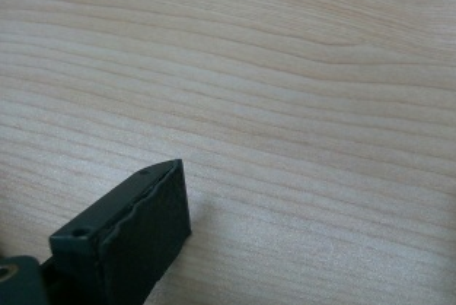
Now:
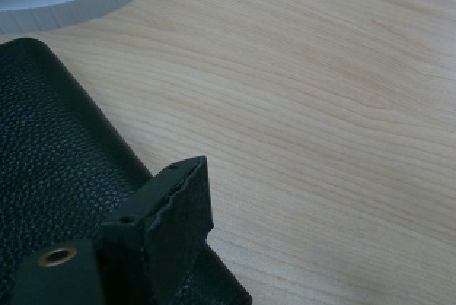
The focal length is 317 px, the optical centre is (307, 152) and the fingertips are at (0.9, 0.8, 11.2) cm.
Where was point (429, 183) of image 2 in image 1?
[421, 156]
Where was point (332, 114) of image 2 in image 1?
[269, 65]
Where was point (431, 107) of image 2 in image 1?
[425, 31]
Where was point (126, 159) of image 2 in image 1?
out of view
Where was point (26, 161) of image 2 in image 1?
out of view
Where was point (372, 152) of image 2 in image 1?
[329, 118]
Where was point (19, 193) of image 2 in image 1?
out of view
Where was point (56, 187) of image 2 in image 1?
out of view
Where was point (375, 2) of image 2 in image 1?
out of view
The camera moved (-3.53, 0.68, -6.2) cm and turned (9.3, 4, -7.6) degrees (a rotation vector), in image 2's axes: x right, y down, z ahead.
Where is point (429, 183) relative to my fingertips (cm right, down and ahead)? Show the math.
Match in image 1: (421, 156)
Lens distortion: small
Corrected for the turn = (421, 156) rotated by (-9.3, -4, 7.6) degrees = (394, 221)
Shift in y = 221 - 183 = 38 px
Pixels from centre = 221 - 152 = 69 px
Depth = (focal length × move down - pixels from centre × move ahead) / shift = (317 × 0.68 - 69 × (-6.2)) / 38 = (215.56 - (-427.8)) / 38 = 643.36 / 38 = 16.9 cm
Right of the camera = (x - centre x) × depth / focal length = (429 - 307) × 16.9 / 317 = 6.5 cm
Down from the camera = (y - centre y) × depth / focal length = (183 - 152) × 16.9 / 317 = 1.7 cm
Offset = (right, down, depth) - fingertips = (6.5, 1.7, 16.9) - (0.9, 0.8, 11.2) = (5.6, 0.9, 5.7) cm
Between the fingers? no
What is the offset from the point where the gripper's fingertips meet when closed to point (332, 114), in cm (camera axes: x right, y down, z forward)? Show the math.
Match in image 1: (269, 65)
Lens distortion: small
Corrected for the turn = (269, 65) rotated by (-9.3, -4, 7.6) degrees = (256, 112)
Shift in x = 256 - 332 = -76 px
Pixels from centre = 256 - 307 = -51 px
Depth = (focal length × move right - pixels from centre × move ahead) / shift = (317 × (-3.53) - (-51) × (-6.2)) / (-76) = (-1119.01 - 316.2) / (-76) = -1435.21 / (-76) = 18.9 cm
Right of the camera = (x - centre x) × depth / focal length = (332 - 307) × 18.9 / 317 = 1.5 cm
Down from the camera = (y - centre y) × depth / focal length = (114 - 152) × 18.9 / 317 = -2.3 cm
Offset = (right, down, depth) - fingertips = (1.5, -2.3, 18.9) - (0.9, 0.8, 11.2) = (0.6, -3.1, 7.7) cm
Between the fingers? no
